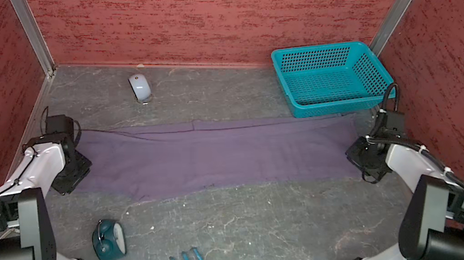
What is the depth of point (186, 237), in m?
0.85
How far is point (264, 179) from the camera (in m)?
0.94
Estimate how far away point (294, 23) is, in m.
1.12
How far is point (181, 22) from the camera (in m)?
1.11
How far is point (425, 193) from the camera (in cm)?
47.7
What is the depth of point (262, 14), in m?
1.08
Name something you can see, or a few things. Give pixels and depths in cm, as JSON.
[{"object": "white computer mouse", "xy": [138, 82], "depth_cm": 107.1}, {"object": "teal tape dispenser", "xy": [109, 237], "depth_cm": 76.8}]
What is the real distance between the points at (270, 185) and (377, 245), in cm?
29.6
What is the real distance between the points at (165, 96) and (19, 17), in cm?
54.1
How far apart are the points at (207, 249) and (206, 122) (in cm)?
39.4
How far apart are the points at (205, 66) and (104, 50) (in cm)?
38.3
